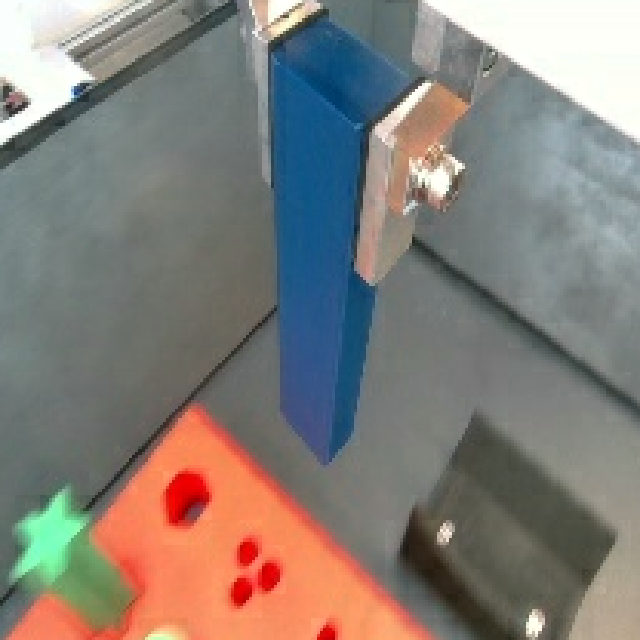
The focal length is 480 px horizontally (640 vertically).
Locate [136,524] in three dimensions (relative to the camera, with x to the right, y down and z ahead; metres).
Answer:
(-0.134, 0.113, 0.350)

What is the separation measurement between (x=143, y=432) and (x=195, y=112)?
22.7 cm

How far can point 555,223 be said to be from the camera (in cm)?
47.5

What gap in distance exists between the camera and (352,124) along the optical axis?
116 millimetres

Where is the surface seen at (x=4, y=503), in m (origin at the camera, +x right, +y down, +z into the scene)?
(-0.245, 0.107, 0.365)

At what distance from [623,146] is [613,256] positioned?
76mm

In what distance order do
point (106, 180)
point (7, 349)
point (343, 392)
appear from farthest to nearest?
point (106, 180), point (7, 349), point (343, 392)

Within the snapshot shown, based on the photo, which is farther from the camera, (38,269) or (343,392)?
(38,269)

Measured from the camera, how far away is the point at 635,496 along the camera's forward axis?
1.362 feet

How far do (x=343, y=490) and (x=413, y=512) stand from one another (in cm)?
9.2

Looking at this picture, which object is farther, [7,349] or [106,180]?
[106,180]

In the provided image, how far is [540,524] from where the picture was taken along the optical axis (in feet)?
1.272

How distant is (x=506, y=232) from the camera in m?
0.498

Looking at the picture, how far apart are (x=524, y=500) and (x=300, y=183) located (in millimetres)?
331

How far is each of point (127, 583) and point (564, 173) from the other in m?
0.458

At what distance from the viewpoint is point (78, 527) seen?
247mm

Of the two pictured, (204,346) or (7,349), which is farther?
(204,346)

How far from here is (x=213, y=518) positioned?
35.3 centimetres

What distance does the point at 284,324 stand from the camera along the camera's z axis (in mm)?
200

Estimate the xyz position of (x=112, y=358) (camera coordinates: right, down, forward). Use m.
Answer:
(-0.179, 0.025, 0.409)

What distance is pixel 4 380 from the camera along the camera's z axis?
363mm

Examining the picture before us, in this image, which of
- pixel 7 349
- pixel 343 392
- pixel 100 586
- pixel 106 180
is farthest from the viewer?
pixel 106 180

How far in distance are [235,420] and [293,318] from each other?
0.891 feet
